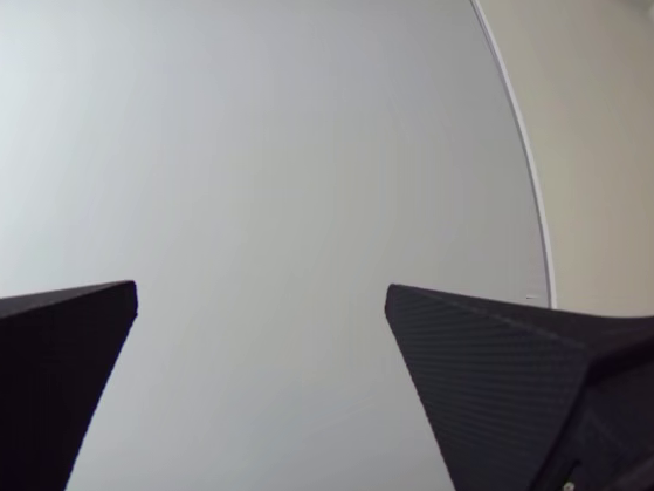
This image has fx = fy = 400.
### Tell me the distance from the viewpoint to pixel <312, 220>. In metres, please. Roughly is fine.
0.66 metres.

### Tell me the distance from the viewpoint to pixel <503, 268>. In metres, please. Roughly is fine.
0.70 metres.

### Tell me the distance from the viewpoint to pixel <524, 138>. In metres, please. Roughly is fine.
0.76 metres.

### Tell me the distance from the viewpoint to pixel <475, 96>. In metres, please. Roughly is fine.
0.76 metres.

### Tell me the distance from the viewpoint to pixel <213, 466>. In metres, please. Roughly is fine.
0.56 metres.

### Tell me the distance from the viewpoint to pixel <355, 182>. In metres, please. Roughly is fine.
0.68 metres.

